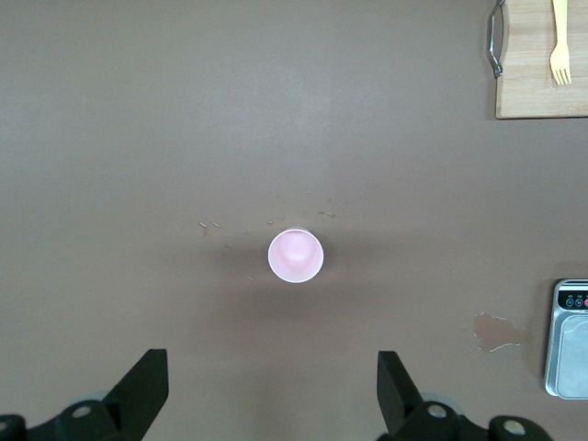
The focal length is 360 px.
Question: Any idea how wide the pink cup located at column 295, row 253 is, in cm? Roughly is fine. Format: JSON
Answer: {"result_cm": 8}

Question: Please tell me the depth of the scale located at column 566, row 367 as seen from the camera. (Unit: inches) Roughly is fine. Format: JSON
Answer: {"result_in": 22}

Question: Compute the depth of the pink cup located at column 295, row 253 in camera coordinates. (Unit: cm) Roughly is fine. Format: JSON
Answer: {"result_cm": 56}

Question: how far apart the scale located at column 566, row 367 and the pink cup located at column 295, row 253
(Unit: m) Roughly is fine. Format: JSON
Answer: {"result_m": 0.47}

